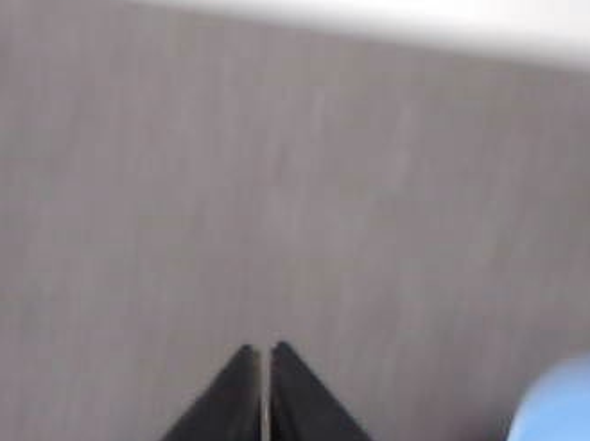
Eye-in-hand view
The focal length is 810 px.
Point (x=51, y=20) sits 0.702 m from the camera.
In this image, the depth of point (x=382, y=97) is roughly 0.697 m.
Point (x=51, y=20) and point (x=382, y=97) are 0.298 m apart.
